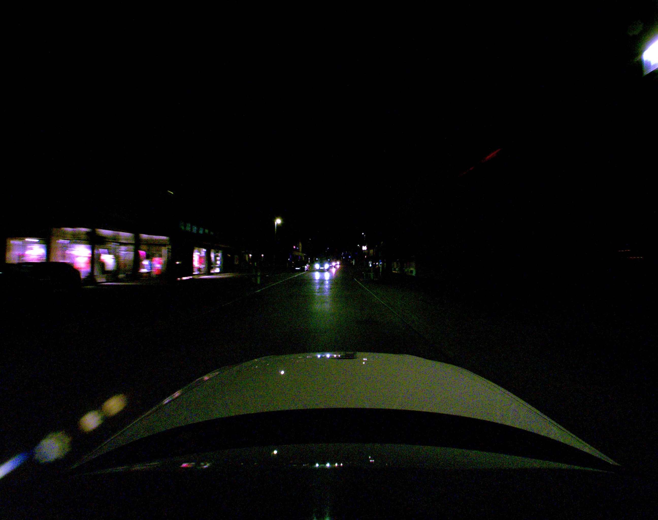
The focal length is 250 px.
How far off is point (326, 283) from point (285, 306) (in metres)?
8.33

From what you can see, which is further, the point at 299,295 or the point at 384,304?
the point at 299,295

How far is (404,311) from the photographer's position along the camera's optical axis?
7.18 m

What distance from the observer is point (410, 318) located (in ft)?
21.2

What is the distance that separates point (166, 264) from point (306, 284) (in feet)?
33.4

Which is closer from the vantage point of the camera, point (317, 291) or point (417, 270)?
point (317, 291)

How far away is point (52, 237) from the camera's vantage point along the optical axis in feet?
46.6

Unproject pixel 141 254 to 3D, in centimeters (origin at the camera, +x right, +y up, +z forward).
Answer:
(-1358, 32, 1738)

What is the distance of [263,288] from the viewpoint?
44.8 ft

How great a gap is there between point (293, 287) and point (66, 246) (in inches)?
544

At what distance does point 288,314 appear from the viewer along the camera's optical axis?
715 centimetres

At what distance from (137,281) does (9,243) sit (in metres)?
6.62

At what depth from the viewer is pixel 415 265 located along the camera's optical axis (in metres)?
21.3

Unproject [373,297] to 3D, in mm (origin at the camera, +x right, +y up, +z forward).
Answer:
(1664, -1620, 10319)

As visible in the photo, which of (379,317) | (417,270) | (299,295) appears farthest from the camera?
(417,270)

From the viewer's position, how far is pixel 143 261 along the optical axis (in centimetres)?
1711

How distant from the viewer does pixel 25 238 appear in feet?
47.2

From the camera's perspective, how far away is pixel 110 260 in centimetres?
1772

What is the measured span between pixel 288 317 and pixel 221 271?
20600 mm

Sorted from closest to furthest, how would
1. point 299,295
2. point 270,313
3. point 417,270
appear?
1. point 270,313
2. point 299,295
3. point 417,270

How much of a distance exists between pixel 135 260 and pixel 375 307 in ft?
57.2

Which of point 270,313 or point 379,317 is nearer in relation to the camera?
point 379,317

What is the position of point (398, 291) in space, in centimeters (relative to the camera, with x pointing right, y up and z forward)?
(314, -155, 1191)
